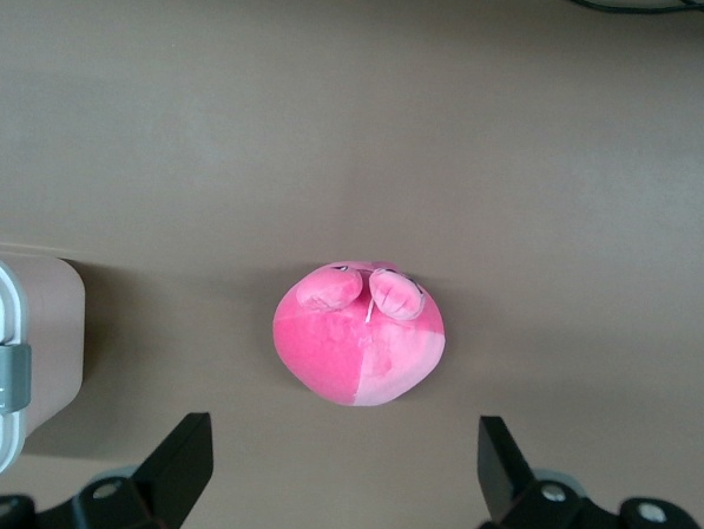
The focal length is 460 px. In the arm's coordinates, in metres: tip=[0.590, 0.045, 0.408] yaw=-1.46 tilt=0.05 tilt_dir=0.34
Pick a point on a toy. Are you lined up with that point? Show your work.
Toy: pixel (357, 330)
Going straight down, the gripper lands at: (369, 304)
Gap right in the image ~ -0.012 m
Gap up in the image ~ -0.024 m
Image right, in the arm's axes = (cos(yaw), sin(yaw)) = (cos(-1.46), sin(-1.46)) = (0.111, -0.994)
Image up, in the arm's axes = (-sin(yaw), cos(yaw)) = (0.994, 0.111)
Move = gap right * image right + gap up * image up = -0.012 * (0.111, -0.994) + (-0.024) * (0.994, 0.111) = (-0.025, 0.009) m
New position = tip + move = (0.590, 0.045) + (-0.025, 0.009) = (0.565, 0.054) m
Distance to move = sqrt((-0.025)**2 + 0.009**2) = 0.027 m
Lined up (within 0.02 m)? 0.027 >= 0.02, so no
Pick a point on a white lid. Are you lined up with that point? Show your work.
White lid: pixel (12, 294)
Going straight down, the gripper lands at: (369, 304)
Gap right in the image ~ -0.338 m
Gap up in the image ~ 0.013 m
Image right, in the arm's axes = (cos(yaw), sin(yaw)) = (cos(-1.46), sin(-1.46)) = (0.111, -0.994)
Image up, in the arm's axes = (-sin(yaw), cos(yaw)) = (0.994, 0.111)
Move = gap right * image right + gap up * image up = -0.338 * (0.111, -0.994) + 0.013 * (0.994, 0.111) = (-0.025, 0.337) m
New position = tip + move = (0.590, 0.045) + (-0.025, 0.337) = (0.565, 0.382) m
Distance to move = sqrt((-0.025)**2 + 0.337**2) = 0.338 m
Lined up (within 0.02 m)? 0.338 >= 0.02, so no
